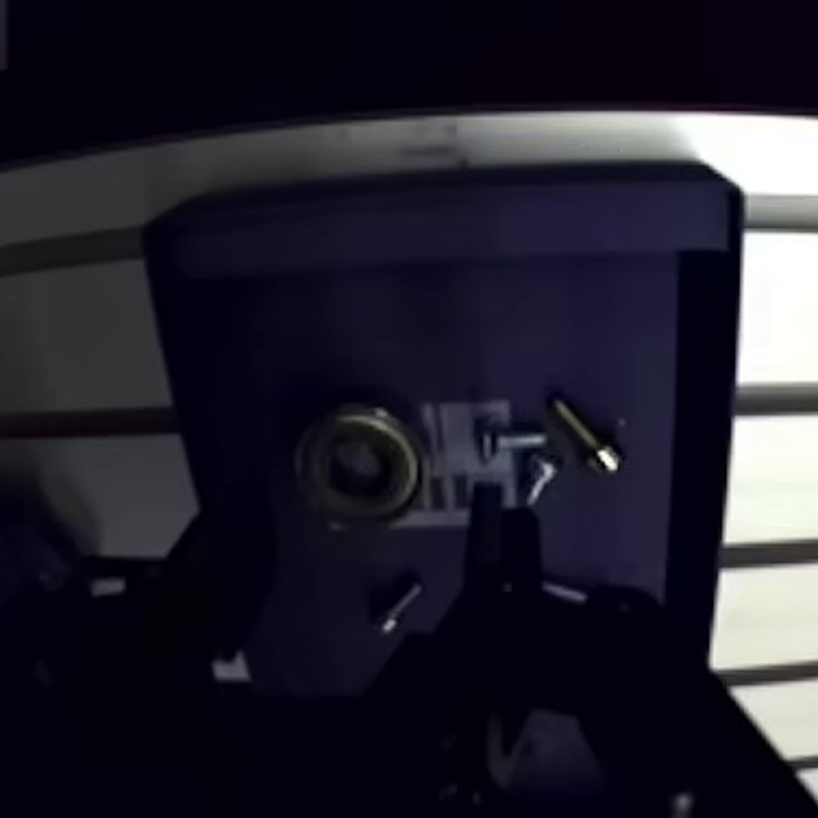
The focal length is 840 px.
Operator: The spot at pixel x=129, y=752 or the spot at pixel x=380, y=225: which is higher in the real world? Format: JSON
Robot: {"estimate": "spot at pixel x=129, y=752"}
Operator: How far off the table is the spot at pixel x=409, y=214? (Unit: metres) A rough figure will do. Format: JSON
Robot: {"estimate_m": 0.03}
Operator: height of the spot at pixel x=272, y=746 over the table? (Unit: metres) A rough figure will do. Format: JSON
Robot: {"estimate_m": 0.13}
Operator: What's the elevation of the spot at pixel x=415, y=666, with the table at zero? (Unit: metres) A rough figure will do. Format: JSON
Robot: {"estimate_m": 0.11}
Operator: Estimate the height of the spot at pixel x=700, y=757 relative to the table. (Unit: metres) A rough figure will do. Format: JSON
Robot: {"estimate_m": 0.13}
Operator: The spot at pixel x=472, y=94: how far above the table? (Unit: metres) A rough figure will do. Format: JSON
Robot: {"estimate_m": 0.00}
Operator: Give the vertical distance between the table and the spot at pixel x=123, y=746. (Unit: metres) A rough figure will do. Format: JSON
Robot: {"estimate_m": 0.13}
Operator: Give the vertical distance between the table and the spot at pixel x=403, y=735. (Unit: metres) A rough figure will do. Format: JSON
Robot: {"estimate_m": 0.13}
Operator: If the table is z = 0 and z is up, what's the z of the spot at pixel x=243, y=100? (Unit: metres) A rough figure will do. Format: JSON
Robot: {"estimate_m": 0.00}
